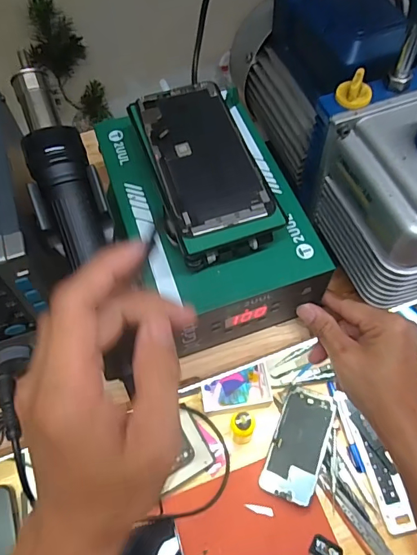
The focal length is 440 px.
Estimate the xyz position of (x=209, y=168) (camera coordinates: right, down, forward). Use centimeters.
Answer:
(0.1, -8.6, 34.3)

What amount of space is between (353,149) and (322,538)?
51.3 cm

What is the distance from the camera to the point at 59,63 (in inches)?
55.54

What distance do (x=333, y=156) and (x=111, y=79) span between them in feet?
4.490

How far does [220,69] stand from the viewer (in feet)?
1.619

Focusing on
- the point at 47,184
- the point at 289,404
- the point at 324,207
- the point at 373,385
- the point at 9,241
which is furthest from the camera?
the point at 289,404

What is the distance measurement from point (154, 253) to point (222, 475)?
1.341 ft

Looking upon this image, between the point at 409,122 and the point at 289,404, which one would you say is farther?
the point at 289,404

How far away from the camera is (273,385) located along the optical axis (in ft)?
2.266

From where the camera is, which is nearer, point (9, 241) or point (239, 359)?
point (9, 241)

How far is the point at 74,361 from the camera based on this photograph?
0.175 meters

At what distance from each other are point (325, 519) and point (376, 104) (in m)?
0.530

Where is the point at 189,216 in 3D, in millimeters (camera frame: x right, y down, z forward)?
(-14, -44, 318)

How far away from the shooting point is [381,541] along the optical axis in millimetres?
584

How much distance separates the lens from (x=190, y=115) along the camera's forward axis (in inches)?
14.52

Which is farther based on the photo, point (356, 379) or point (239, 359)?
point (239, 359)

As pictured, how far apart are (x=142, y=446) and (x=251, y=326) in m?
0.218

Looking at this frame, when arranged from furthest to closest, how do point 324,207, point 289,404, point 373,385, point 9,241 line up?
point 289,404 > point 324,207 > point 373,385 > point 9,241

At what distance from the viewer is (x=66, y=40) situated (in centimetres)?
137.5

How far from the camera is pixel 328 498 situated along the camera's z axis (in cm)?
60.3

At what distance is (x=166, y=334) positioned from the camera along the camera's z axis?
214 mm

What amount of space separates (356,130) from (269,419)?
467 mm

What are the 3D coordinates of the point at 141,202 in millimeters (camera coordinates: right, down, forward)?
(-58, -65, 382)
